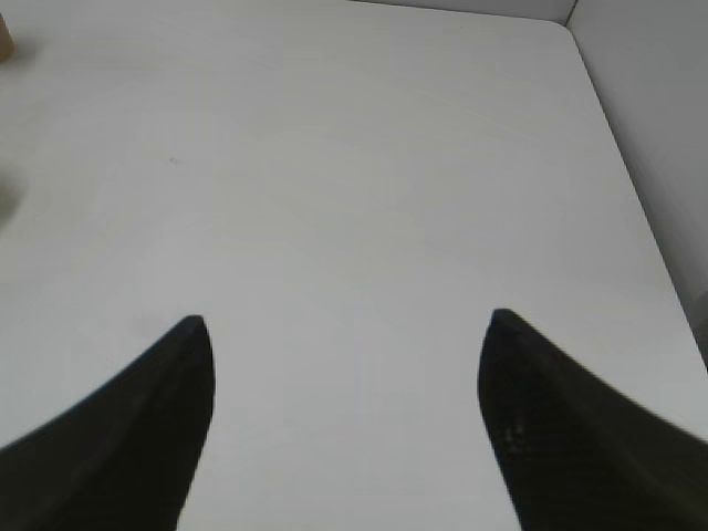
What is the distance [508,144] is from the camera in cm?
48.3

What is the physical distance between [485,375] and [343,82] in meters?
0.439

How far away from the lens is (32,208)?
40.7 centimetres

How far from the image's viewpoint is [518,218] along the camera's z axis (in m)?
0.435

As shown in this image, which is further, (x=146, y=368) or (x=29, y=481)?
(x=146, y=368)

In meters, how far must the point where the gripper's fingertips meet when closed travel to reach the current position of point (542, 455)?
0.044

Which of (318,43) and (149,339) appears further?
(318,43)

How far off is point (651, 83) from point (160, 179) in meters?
0.419

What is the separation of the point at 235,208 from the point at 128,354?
133 millimetres

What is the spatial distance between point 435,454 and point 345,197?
205mm

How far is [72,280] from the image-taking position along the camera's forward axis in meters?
0.375

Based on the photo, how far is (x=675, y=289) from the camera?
0.434m

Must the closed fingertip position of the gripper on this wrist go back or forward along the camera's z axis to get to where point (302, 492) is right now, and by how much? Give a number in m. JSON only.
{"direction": "forward", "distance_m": 0.186}

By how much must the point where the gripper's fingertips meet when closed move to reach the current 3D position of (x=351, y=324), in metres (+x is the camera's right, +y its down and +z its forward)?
(-0.002, 0.029, 0.249)

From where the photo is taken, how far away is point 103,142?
45.0cm

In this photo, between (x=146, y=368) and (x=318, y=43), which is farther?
(x=318, y=43)

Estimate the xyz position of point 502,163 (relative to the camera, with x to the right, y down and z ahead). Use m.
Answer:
(0.126, -0.071, 0.470)

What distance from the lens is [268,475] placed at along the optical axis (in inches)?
12.26

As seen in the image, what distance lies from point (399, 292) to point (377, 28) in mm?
318

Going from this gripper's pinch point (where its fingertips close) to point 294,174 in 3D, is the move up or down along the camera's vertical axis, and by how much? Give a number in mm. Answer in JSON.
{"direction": "up", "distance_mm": 84}

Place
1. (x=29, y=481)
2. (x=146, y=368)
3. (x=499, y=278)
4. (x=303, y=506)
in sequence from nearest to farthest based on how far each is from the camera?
(x=29, y=481)
(x=146, y=368)
(x=303, y=506)
(x=499, y=278)

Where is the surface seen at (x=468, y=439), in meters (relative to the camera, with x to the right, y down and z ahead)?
(0.068, 0.118, 0.331)

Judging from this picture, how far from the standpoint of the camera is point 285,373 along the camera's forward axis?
347 mm

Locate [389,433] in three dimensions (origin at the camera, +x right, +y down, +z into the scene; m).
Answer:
(0.020, 0.114, 0.330)

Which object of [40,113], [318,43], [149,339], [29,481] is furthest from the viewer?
[318,43]

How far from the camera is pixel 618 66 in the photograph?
0.515 m

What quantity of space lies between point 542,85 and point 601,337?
0.270 meters
